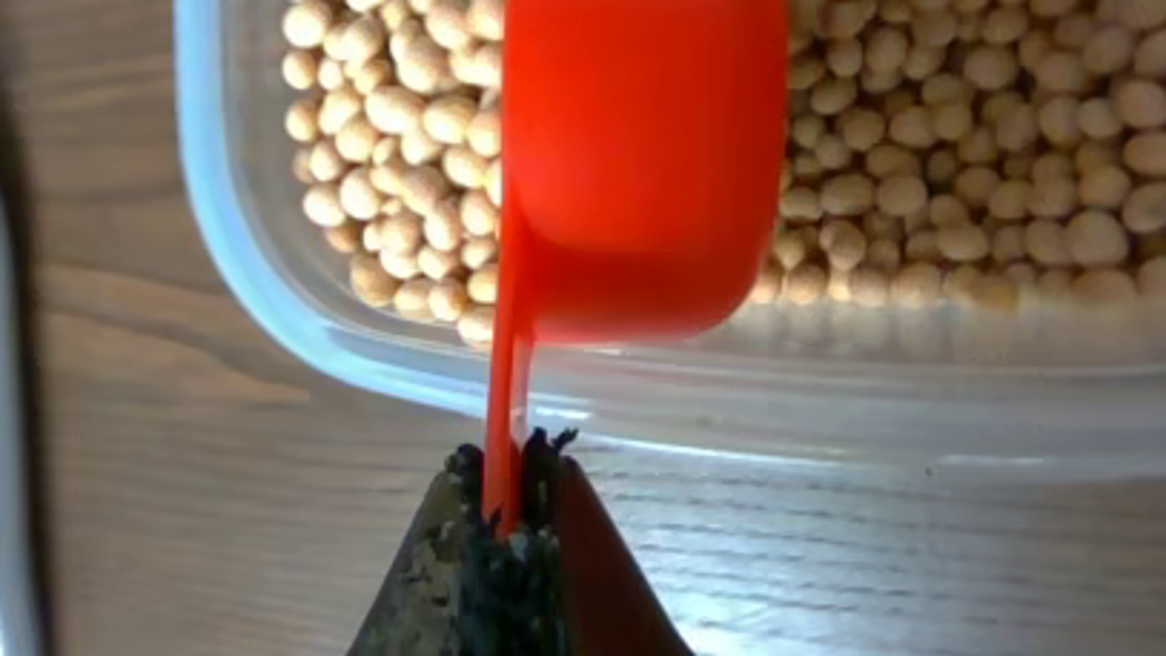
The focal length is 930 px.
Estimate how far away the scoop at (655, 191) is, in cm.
10.1
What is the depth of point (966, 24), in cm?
12.4
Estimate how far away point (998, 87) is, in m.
0.122
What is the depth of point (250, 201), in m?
0.145
